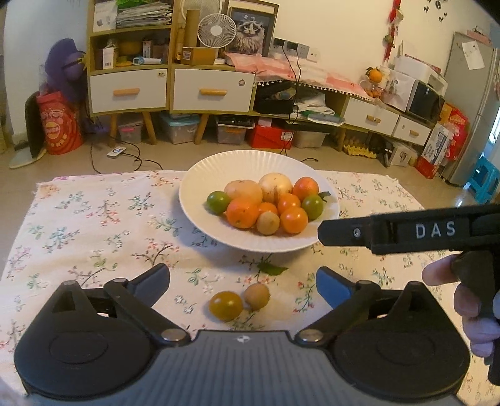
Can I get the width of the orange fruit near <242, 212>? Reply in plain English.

Somewhere near 36mm.

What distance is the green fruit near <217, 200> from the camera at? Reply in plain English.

Estimated at 274mm.

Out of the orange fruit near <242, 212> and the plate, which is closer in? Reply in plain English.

Pretty sure it's the orange fruit.

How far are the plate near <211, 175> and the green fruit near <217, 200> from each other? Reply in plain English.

Straight line: 74mm.

